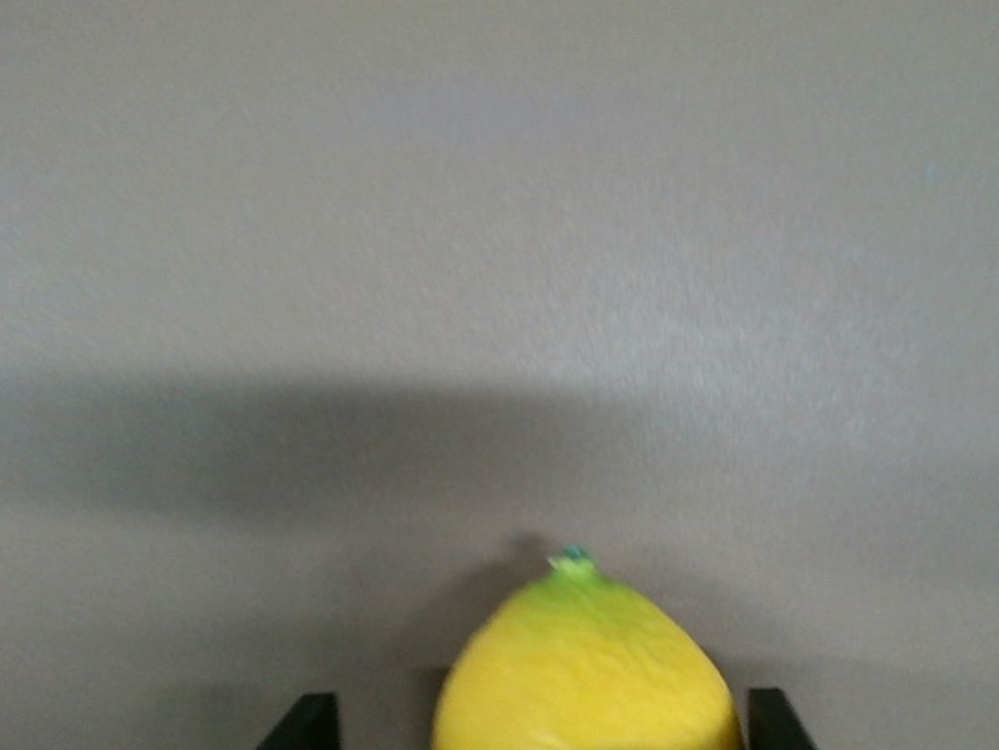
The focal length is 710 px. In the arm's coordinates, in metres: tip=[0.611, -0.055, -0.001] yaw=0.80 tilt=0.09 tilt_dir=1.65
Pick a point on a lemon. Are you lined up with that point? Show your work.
Lemon: pixel (588, 738)
Where the gripper would land: (545, 703)
Error right in the image ≈ 0.007 m
Error up in the image ≈ 0.013 m (measured parallel to the ground, though from here the point appears below the landing spot)
Image right, in the arm's axes = (cos(yaw), sin(yaw)) = (cos(0.80), sin(0.80)) = (0.697, 0.717)
Image up, in the arm's axes = (-sin(yaw), cos(yaw)) = (-0.717, 0.697)
Move = error right · image right + error up · image up = 0.007 · (0.697, 0.717) + 0.013 · (-0.717, 0.697) = (-0.004, 0.014) m
Target = tip + move = (0.611, -0.055) + (-0.004, 0.014) = (0.607, -0.041) m
Length of the move = √((-0.004)² + 0.014²) = 0.015 m
Lined up (within 0.02 m)? 0.015 < 0.02, so yes
